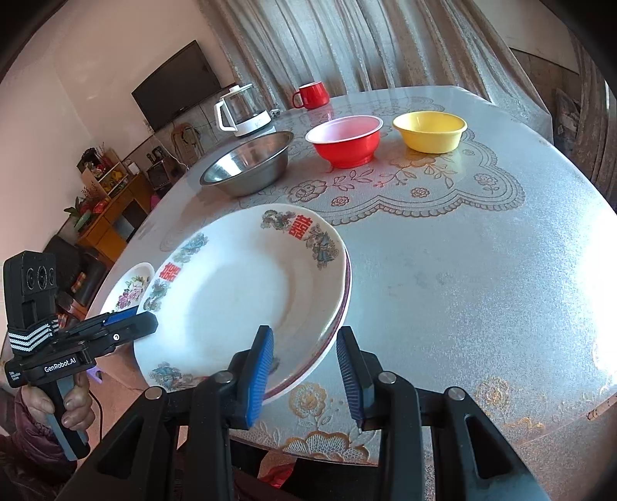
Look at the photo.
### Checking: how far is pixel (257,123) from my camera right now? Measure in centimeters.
65

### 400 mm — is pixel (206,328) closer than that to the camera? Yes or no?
yes

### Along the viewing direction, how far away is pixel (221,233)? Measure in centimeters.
24

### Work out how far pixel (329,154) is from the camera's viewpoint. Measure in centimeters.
29

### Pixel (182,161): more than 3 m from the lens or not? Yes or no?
no

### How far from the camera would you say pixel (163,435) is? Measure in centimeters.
5

